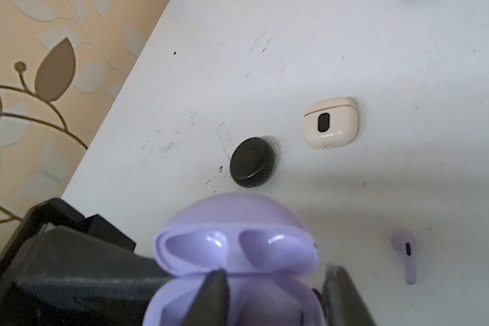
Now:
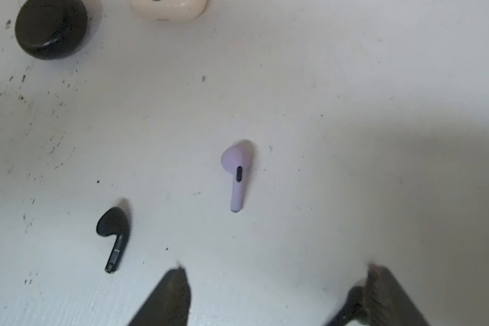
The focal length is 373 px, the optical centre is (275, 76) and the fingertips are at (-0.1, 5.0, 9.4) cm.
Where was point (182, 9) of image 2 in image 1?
[342, 135]
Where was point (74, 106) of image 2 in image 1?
[274, 217]
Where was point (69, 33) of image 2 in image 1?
[264, 167]
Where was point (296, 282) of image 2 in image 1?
out of view
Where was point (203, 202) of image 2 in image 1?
[383, 280]
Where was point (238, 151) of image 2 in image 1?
[403, 232]
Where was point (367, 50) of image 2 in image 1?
out of view
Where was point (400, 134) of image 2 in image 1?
out of view
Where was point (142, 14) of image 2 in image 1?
[313, 144]
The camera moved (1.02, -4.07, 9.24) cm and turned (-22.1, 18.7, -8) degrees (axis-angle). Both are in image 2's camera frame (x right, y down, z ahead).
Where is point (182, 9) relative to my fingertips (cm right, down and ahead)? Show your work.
In image 1: (342, 135)
Lens distortion: small
Corrected for the turn = (342, 135) rotated by (22.1, -18.7, 8) degrees = (219, -12)
Disparity in x = 219 - 182 = 37 px
Pixels from centre = 219 - 275 = -56 px
Depth = (focal length * move right - pixels from centre * move ahead) / disparity = (373 * 1.02 - (-56) * 9.24) / 37 = (380.46 - (-517.44)) / 37 = 897.9 / 37 = 24.3 cm
Right of the camera: about -6.1 cm
Down from the camera: about -4.1 cm
From the fingertips = (right, down, depth) - fingertips = (-6.1, -4.1, 24.3) - (-0.1, 5.0, 9.4) = (-6.0, -9.1, 14.9) cm
Is that point where the fingertips would close? no
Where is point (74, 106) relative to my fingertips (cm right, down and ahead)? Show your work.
In image 1: (274, 217)
Lens distortion: small
Corrected for the turn = (274, 217) rotated by (22.1, -18.7, 8) degrees = (141, 60)
Disparity in x = 141 - 74 = 67 px
Pixels from centre = 141 - 275 = -134 px
Depth = (focal length * move right - pixels from centre * move ahead) / disparity = (373 * 1.02 - (-134) * 9.24) / 67 = (380.46 - (-1238.16)) / 67 = 1618.62 / 67 = 24.2 cm
Right of the camera: about -13.1 cm
Down from the camera: about 1.8 cm
From the fingertips = (right, down, depth) - fingertips = (-13.1, 1.8, 24.2) - (-0.1, 5.0, 9.4) = (-13.0, -3.2, 14.8) cm
Is that point where the fingertips would close? no
